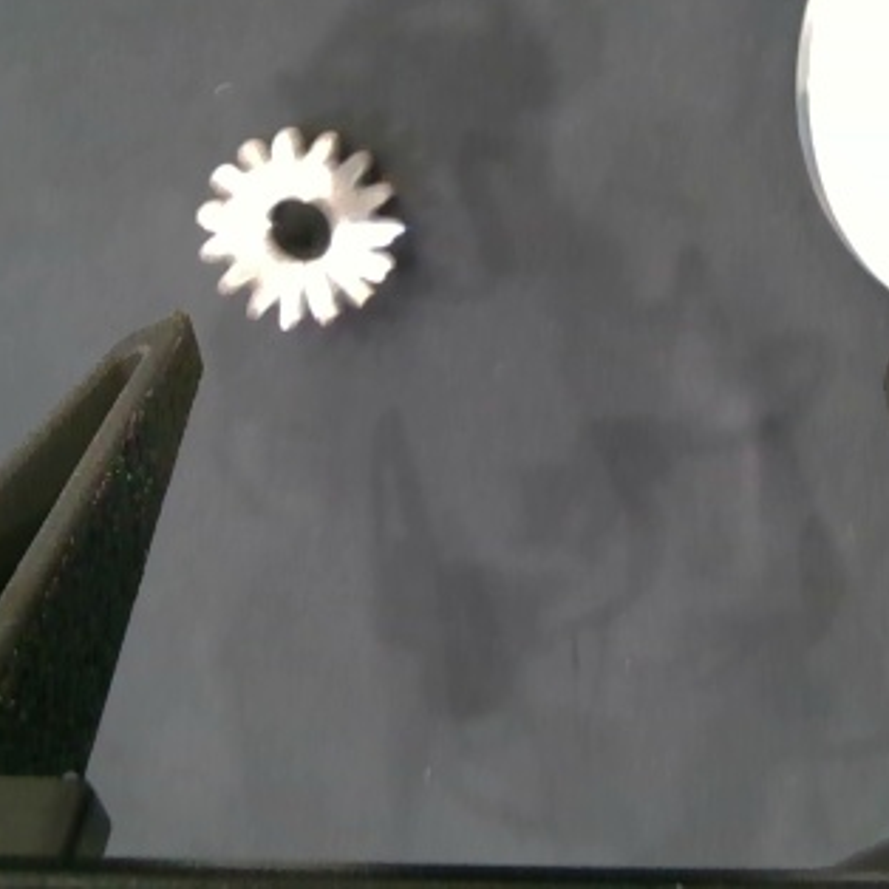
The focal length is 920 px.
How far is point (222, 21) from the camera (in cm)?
21.0
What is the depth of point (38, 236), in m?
0.222
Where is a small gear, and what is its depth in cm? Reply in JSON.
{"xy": [301, 233], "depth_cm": 20.8}
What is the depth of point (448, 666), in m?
0.268
